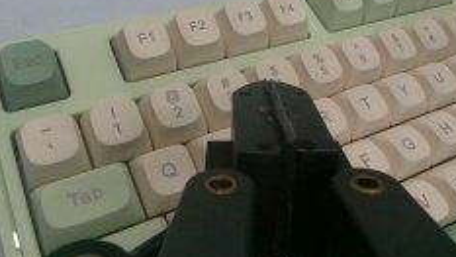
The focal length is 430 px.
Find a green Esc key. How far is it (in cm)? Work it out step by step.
Pixel: (28, 67)
Endpoints: (21, 42), (37, 105)
Span in pixels = sqrt((37 - 21)**2 + (105 - 42)**2) = 65 px
True span ~ 2.0 cm
Distance = focal length * true span / span in pixels = 430 * 2.0 / 65 = 13.2 cm
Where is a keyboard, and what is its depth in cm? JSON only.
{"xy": [437, 50], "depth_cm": 17.2}
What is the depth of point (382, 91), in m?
0.157
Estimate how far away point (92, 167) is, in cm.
12.4
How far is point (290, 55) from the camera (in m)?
0.162
